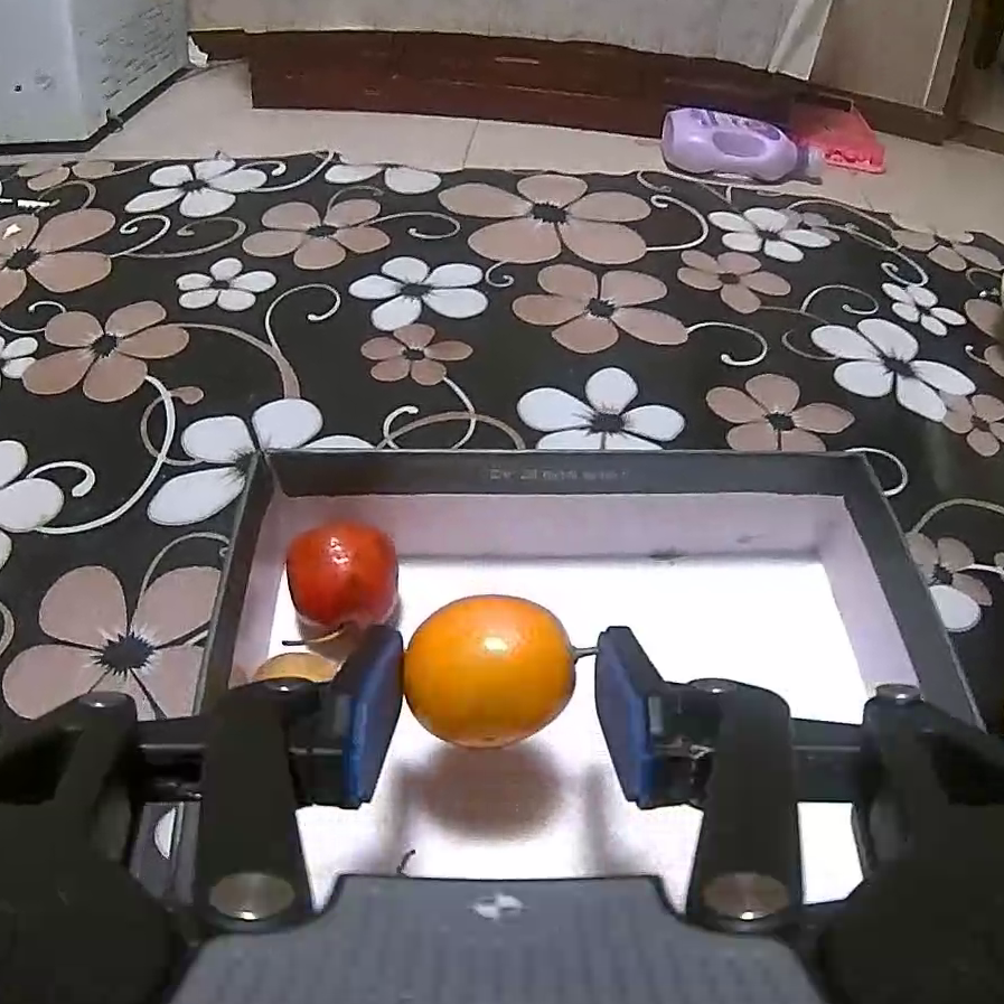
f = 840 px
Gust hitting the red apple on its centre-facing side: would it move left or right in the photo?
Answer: left
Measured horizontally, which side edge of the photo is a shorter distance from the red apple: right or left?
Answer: left
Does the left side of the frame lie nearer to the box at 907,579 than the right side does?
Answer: no
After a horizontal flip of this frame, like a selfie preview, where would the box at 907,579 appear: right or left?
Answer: left
